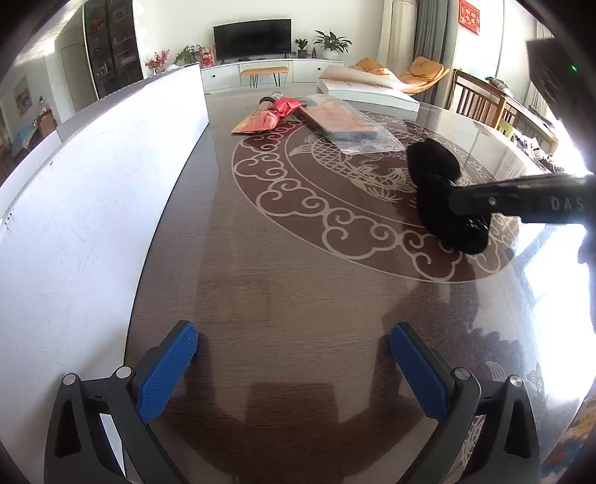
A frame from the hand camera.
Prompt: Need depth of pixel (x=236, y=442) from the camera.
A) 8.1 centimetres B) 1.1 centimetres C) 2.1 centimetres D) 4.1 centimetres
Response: A) 8.1 centimetres

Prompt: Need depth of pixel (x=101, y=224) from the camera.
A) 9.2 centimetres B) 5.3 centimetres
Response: A) 9.2 centimetres

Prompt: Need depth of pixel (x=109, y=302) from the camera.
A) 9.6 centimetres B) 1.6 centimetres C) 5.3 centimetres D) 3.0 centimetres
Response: A) 9.6 centimetres

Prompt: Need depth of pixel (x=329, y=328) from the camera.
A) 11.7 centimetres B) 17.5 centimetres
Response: A) 11.7 centimetres

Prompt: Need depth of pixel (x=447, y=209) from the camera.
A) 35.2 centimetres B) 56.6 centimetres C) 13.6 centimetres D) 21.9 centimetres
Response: C) 13.6 centimetres

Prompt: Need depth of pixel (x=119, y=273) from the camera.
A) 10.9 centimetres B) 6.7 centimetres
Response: A) 10.9 centimetres

